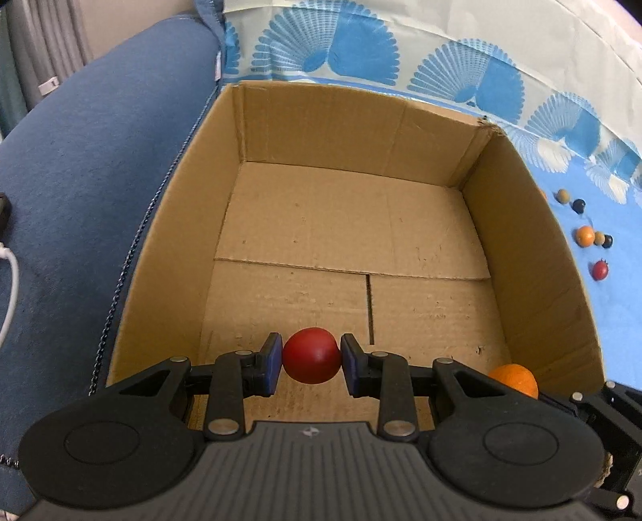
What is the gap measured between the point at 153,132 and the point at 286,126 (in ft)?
0.455

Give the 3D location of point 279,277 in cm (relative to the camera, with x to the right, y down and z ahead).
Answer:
(-2.8, 0.8, 24.9)

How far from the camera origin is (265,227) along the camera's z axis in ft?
0.890

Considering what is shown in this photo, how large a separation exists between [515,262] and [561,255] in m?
0.058

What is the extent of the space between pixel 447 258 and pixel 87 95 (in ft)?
1.317

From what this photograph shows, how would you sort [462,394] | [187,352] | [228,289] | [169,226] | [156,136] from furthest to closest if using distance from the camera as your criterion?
[156,136] → [228,289] → [187,352] → [169,226] → [462,394]

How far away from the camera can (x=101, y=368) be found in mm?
183

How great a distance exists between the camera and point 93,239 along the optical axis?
18.0 centimetres

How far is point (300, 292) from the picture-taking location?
244 mm

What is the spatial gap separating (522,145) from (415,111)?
39.0 cm

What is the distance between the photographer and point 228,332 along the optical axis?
21.8 cm

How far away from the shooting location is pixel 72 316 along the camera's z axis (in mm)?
155

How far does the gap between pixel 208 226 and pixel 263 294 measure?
0.233 feet

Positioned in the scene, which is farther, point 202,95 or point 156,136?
point 202,95

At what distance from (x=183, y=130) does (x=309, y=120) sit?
16.6 centimetres

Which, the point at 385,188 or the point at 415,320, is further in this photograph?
the point at 385,188

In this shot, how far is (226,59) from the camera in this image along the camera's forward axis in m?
0.415

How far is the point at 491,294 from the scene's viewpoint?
0.257m

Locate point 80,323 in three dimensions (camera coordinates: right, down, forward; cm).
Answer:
(-16.6, 3.9, 16.3)

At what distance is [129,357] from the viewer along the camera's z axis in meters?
0.114

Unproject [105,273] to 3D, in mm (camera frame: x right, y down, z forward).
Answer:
(-167, 5, 198)

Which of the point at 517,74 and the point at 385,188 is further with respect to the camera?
the point at 517,74

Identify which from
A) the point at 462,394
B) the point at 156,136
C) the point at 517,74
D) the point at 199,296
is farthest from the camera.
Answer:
the point at 517,74
